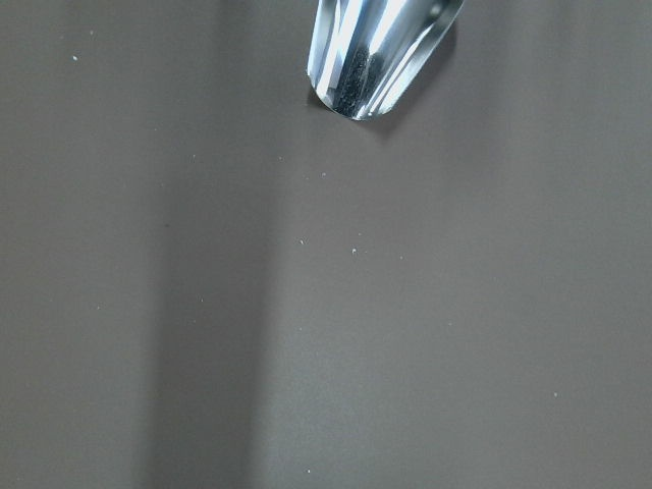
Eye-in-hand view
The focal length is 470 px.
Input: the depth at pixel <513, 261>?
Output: It's roughly 36.3 cm from the lens.
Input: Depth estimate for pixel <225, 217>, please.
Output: 36.9 cm from the camera.
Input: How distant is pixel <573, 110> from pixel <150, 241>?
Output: Around 34.1 cm, point to point.
